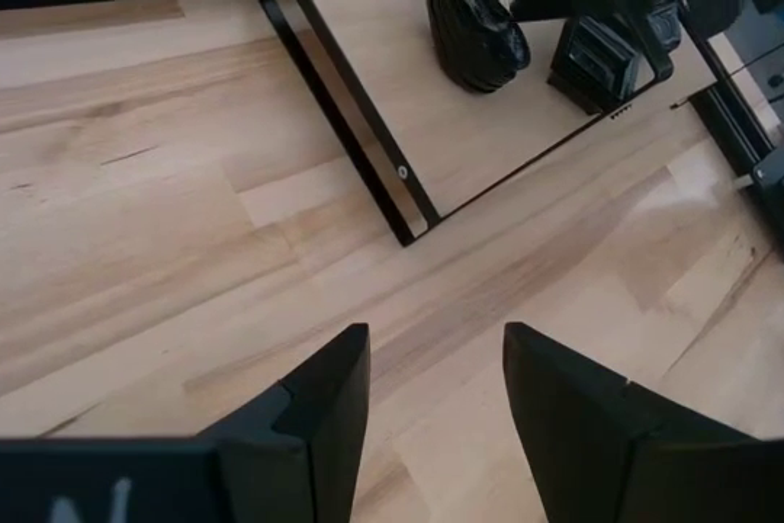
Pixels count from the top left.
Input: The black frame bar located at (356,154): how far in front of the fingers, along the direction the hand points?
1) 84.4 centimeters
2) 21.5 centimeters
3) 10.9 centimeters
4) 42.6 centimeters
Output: 2
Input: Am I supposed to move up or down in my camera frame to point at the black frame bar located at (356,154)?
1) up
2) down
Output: 1
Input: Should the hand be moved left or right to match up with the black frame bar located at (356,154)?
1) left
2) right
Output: 1
